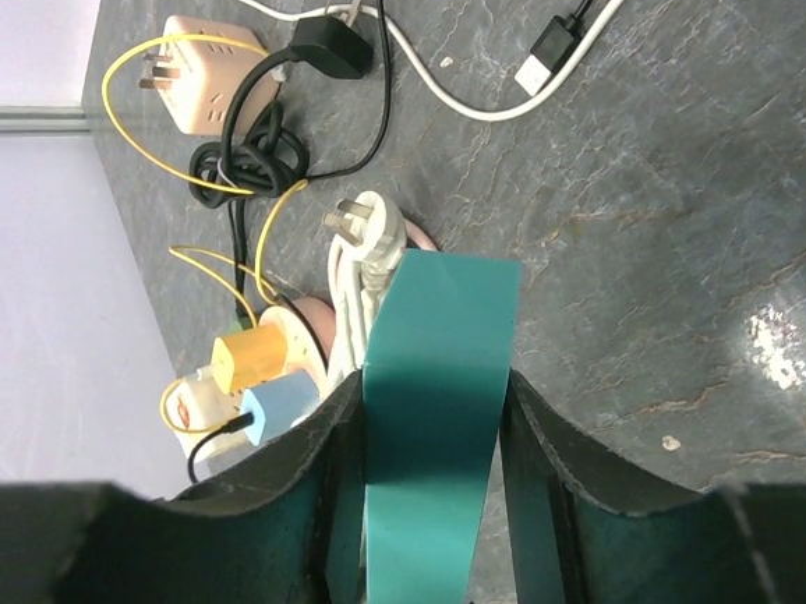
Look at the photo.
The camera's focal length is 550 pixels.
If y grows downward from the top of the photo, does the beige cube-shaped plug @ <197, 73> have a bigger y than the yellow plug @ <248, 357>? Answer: No
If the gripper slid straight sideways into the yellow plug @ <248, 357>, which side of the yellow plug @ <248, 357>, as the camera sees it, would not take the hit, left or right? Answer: Left
